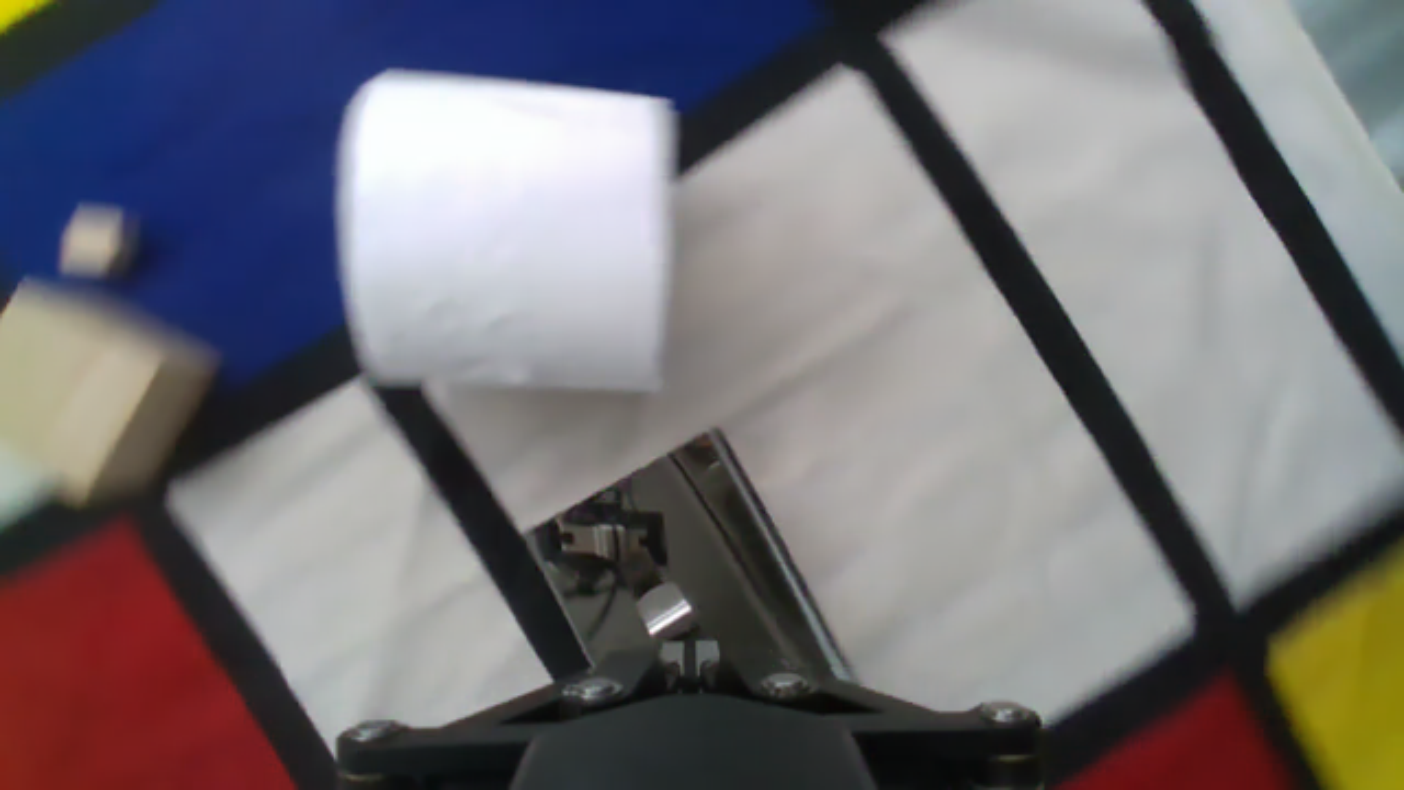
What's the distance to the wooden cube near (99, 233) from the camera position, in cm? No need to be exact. ~41 centimeters.
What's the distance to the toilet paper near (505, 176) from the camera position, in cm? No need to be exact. ~34 centimeters.
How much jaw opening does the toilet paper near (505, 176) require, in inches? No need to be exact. ~4 inches.
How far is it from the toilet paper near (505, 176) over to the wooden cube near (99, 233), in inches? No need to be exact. ~8 inches.
